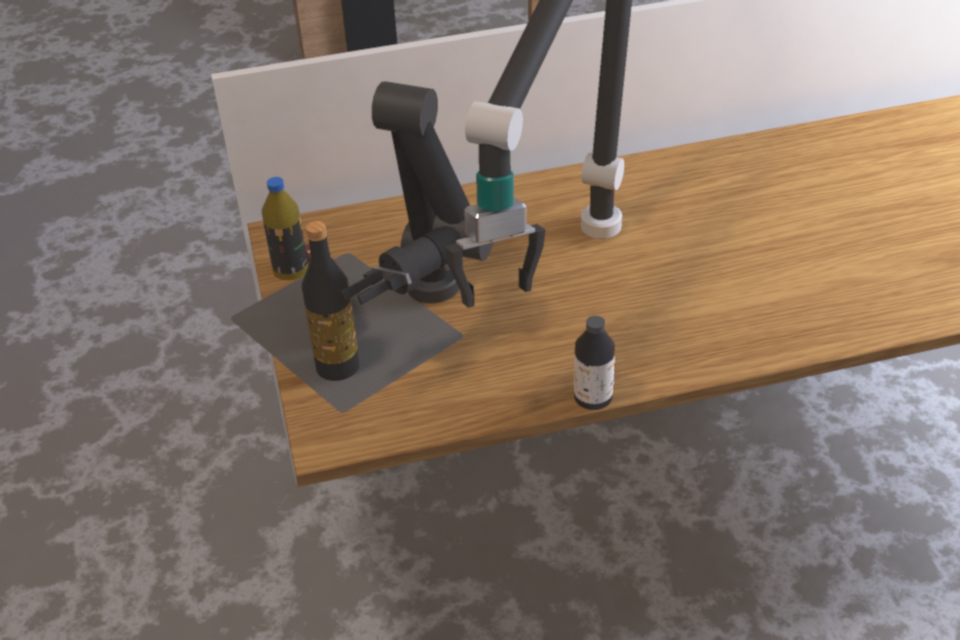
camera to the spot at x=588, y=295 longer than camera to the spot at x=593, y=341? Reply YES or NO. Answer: YES
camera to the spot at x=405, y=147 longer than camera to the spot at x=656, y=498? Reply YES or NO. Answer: NO
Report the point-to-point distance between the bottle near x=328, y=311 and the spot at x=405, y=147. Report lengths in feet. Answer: Roughly 1.0ft in a straight line.
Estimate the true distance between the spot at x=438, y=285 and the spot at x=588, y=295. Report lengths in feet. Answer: That's roughly 0.9ft.
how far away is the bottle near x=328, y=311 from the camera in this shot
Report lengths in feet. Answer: Maybe 6.6ft.
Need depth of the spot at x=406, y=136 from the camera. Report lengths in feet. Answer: Roughly 6.4ft from the viewpoint.
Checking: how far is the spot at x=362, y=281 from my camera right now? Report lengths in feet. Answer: About 6.4ft.
